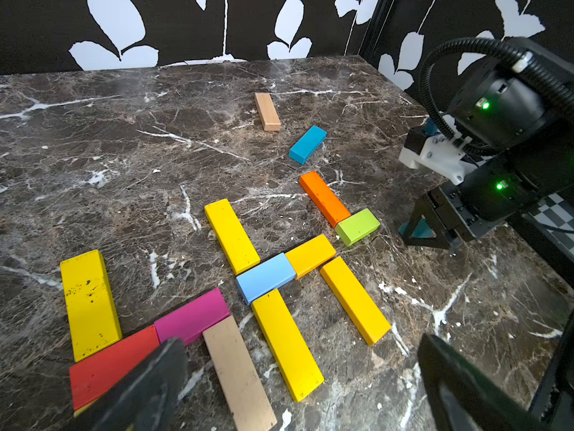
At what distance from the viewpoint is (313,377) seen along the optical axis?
221mm

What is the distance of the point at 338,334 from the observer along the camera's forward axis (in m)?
0.260

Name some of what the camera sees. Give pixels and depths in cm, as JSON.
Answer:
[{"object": "red block", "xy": [109, 364], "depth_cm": 20.2}]

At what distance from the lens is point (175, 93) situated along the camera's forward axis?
435 millimetres

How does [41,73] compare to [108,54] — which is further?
[108,54]

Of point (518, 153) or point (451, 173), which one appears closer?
point (518, 153)

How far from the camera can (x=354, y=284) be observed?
280 millimetres

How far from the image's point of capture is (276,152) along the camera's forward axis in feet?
1.322

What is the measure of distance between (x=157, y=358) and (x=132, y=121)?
1.289ft

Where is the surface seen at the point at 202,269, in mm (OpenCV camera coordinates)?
(-92, 55, 273)

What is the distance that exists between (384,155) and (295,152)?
0.188 meters

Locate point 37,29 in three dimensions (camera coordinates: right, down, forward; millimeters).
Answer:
(-392, -274, 391)

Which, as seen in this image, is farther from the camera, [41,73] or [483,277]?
[41,73]

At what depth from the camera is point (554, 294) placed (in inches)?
13.61

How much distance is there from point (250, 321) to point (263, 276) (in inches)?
1.72

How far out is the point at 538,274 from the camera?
1.187 feet

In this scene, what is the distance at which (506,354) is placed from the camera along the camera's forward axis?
28.2 cm

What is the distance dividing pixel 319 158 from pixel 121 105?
0.328 metres
